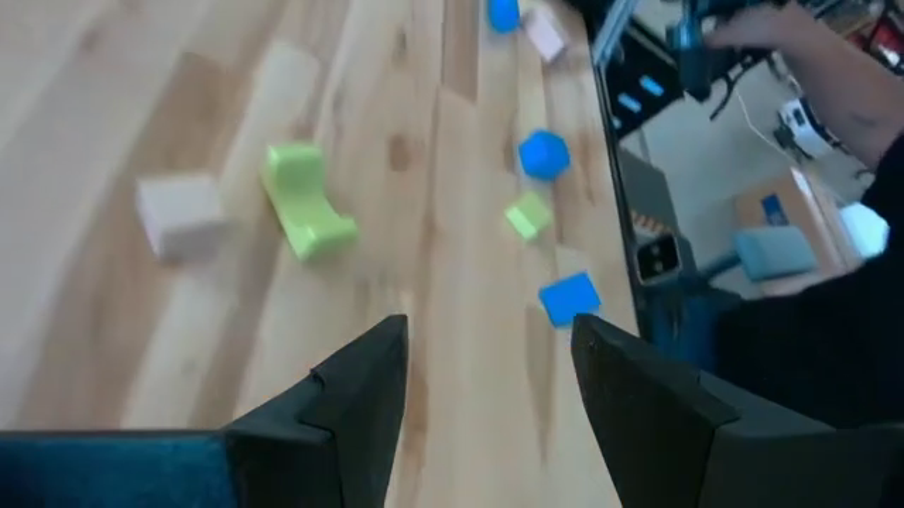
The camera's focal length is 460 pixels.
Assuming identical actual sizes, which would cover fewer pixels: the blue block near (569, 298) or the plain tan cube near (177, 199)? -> the blue block
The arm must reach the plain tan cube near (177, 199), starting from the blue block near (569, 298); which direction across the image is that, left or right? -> left
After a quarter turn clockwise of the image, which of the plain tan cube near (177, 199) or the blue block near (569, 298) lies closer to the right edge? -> the plain tan cube
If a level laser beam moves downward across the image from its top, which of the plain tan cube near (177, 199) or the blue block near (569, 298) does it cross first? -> the plain tan cube
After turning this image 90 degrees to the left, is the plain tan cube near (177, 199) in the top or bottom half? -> bottom
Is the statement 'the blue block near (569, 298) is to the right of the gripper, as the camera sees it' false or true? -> true
